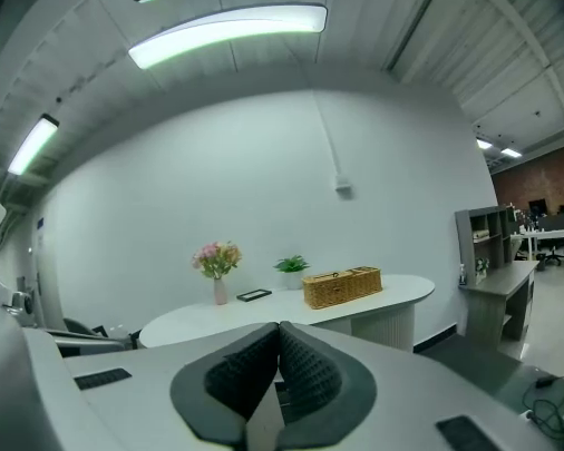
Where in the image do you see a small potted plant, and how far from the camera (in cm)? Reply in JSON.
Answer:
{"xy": [291, 268], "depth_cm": 87.2}

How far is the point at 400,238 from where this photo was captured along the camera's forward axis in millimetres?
1054

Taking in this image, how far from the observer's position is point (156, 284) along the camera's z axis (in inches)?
38.24

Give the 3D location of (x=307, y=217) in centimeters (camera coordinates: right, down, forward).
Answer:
(15.8, -5.0, 105.8)

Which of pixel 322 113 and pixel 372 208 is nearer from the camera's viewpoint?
pixel 372 208

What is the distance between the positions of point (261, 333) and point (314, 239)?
3.190 feet

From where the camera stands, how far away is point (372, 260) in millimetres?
1026

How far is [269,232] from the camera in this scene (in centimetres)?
103.9

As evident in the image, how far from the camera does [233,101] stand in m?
1.19

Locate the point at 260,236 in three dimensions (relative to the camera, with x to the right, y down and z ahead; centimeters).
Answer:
(-13.4, 6.9, 103.4)

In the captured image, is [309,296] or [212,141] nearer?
[309,296]

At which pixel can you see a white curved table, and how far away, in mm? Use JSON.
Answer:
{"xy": [254, 312], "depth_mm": 609}

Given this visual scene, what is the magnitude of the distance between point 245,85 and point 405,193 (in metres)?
1.56

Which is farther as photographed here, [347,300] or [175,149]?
[175,149]

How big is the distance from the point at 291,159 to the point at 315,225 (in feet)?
1.56

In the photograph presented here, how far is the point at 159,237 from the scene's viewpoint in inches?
40.20

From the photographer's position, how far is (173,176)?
1.09 meters

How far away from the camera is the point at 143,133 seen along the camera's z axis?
1.15 meters

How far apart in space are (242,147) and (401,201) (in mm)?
1208
